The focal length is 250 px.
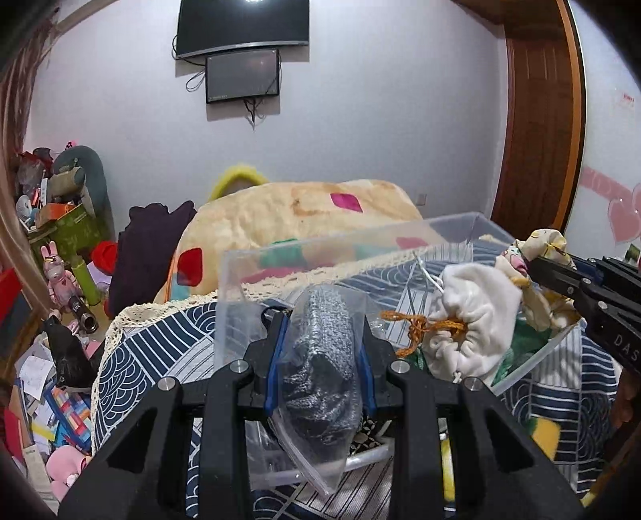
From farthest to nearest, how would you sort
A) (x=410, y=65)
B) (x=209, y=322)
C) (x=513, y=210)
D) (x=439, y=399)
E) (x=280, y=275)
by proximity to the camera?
(x=513, y=210) > (x=410, y=65) > (x=209, y=322) > (x=280, y=275) > (x=439, y=399)

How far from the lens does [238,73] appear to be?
0.94 meters

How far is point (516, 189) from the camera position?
1537mm

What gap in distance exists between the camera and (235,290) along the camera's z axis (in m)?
0.17

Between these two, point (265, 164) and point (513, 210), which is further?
point (513, 210)

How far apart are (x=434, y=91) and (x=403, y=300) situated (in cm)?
172.7

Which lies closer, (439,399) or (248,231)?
(439,399)

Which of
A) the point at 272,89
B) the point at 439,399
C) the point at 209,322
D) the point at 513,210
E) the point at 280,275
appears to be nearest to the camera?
the point at 439,399

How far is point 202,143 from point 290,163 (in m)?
0.53

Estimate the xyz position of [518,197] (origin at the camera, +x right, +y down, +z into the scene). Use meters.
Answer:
(1.659, -0.521, 1.532)

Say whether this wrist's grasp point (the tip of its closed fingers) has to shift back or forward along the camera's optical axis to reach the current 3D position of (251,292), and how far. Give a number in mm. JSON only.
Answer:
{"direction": "forward", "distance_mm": 73}

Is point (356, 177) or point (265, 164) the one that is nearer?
point (265, 164)

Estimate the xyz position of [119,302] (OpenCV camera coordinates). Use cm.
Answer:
(-49.1, 10.6, 44.5)

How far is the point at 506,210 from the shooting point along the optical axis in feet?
5.57

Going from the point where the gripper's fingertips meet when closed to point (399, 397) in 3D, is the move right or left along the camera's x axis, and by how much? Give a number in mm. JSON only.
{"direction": "right", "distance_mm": 25}

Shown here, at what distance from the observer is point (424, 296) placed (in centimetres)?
22.8

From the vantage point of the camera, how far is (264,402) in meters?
0.07

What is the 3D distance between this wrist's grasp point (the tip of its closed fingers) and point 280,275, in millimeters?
81

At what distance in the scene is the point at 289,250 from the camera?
0.630 ft

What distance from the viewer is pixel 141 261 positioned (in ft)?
1.58

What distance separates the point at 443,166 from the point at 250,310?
187.6 centimetres

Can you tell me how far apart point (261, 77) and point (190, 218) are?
2.920 ft

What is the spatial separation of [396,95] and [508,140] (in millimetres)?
1159

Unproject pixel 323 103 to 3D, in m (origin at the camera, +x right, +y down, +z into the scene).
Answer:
(0.012, -0.886, 1.204)

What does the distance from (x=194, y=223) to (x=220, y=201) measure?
132 mm

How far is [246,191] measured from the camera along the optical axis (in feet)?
2.26

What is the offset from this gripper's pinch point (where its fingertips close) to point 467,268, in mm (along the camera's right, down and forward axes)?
(90, -29, 2)
